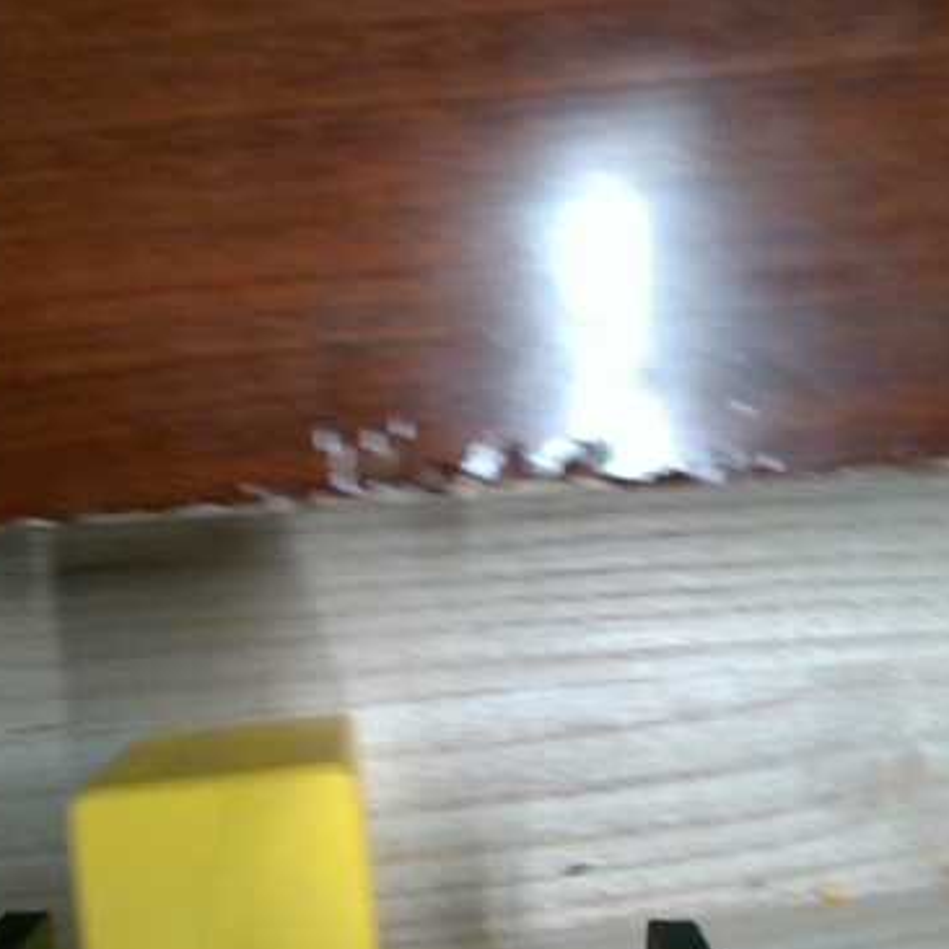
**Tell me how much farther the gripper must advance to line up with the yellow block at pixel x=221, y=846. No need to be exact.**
0.01 m

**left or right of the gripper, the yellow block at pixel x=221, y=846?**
Left

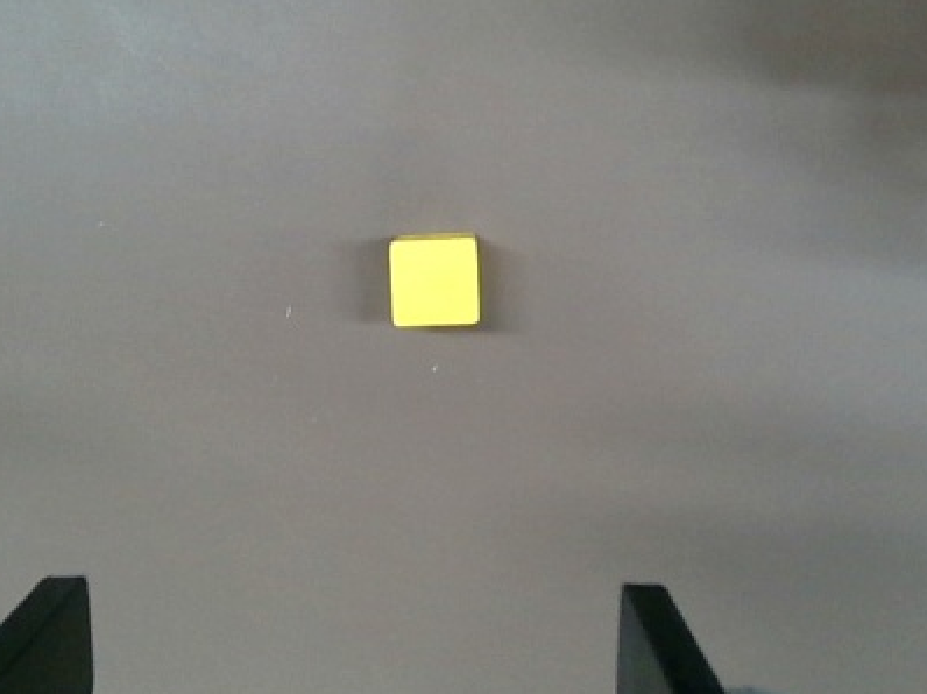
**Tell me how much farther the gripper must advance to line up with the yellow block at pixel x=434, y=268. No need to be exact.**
0.36 m

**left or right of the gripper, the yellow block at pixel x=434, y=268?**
Right

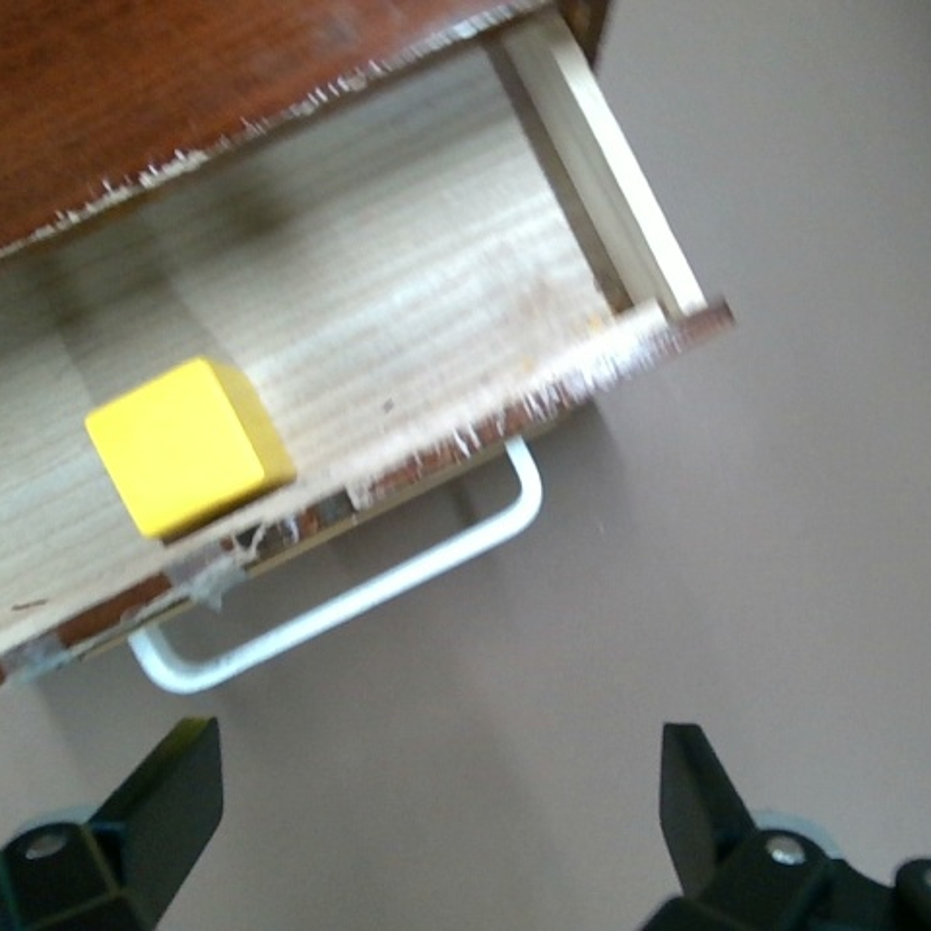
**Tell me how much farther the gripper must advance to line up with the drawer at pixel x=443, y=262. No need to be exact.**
0.17 m

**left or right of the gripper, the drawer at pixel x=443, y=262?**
Left

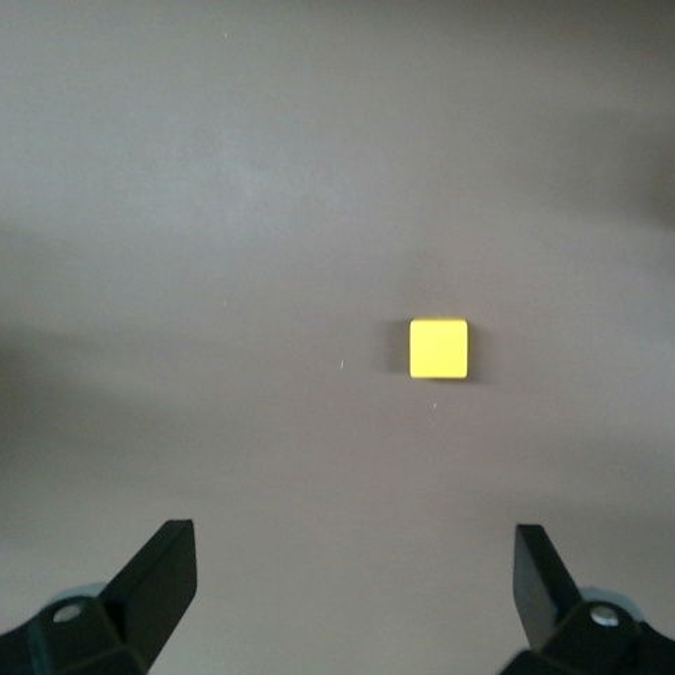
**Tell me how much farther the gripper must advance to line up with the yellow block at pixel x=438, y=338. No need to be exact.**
0.32 m

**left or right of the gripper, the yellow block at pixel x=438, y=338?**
Right

